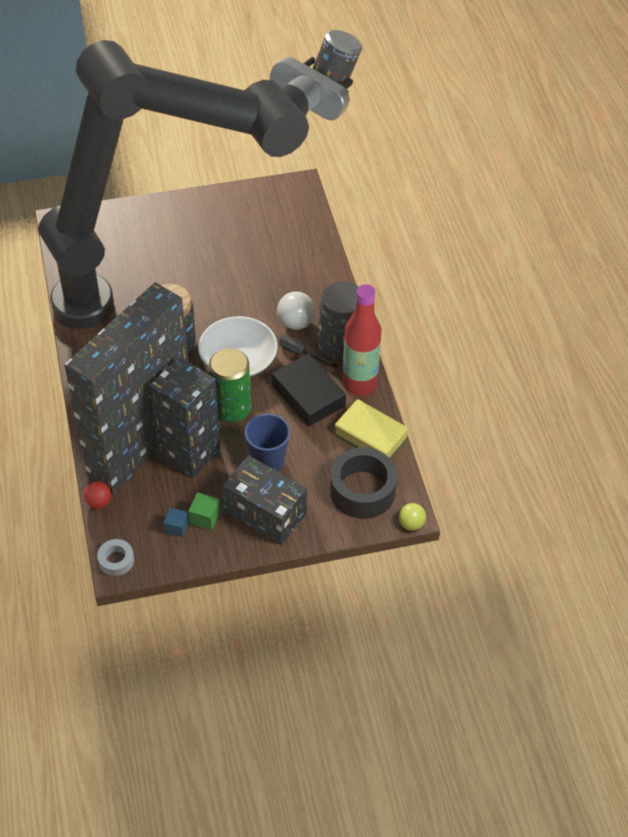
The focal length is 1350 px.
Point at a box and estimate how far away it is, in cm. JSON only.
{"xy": [186, 416], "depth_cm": 206.7}
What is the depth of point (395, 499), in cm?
218.3
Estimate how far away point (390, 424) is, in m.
2.23
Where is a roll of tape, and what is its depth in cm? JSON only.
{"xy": [363, 464], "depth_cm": 219.7}
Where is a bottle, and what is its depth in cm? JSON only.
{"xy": [362, 345], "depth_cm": 220.2}
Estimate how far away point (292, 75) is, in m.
2.22
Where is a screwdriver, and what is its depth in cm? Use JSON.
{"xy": [300, 348], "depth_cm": 234.4}
